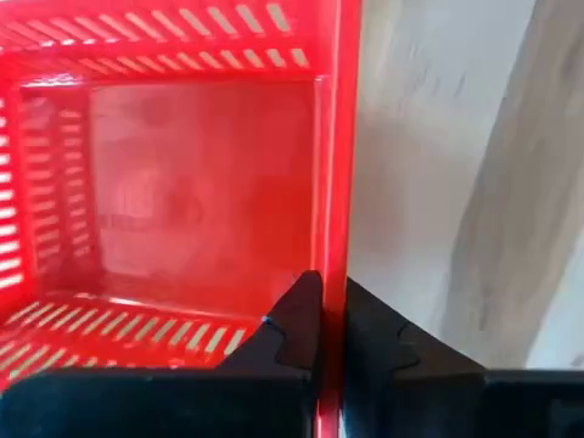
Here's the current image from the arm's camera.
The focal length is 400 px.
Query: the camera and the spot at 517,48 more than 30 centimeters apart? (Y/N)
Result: N.
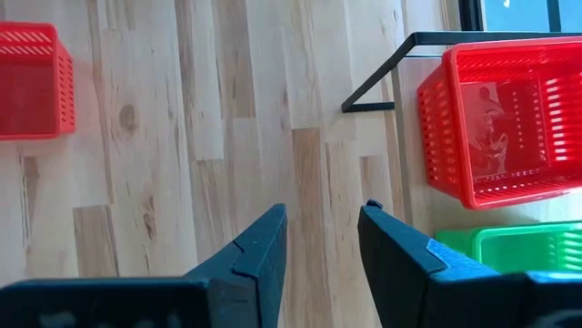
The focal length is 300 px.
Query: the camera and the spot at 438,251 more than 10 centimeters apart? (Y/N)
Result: N.
